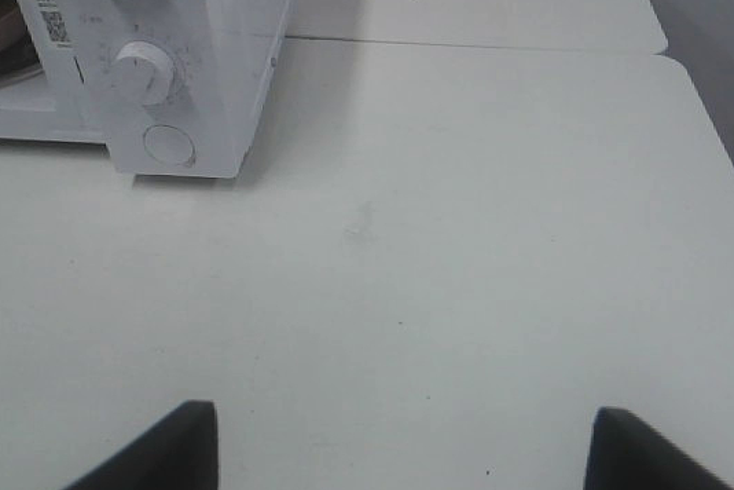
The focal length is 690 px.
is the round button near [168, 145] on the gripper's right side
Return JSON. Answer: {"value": false}
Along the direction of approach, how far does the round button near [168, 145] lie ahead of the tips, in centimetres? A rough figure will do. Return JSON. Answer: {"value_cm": 39}
